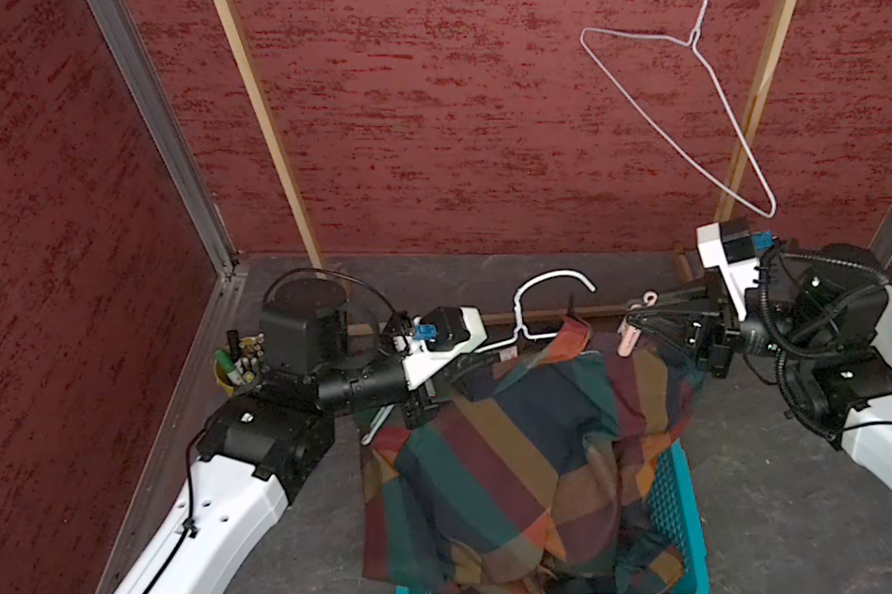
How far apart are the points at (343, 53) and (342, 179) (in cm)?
23.3
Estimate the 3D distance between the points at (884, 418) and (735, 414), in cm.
47.6
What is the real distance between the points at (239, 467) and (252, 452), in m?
0.014
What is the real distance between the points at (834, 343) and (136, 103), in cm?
97.9
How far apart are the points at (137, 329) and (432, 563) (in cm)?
60.8
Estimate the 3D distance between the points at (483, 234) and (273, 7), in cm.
49.1
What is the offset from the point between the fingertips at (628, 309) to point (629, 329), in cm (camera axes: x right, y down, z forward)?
0.2, 2.0, 0.7
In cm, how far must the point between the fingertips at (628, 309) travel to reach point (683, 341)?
6.3
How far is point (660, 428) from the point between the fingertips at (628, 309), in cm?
14.1
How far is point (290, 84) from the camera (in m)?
0.999
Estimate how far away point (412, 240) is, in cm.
124.5
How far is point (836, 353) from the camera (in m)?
0.623
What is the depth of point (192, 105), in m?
1.032
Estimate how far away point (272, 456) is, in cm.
50.7
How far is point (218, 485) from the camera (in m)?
0.490
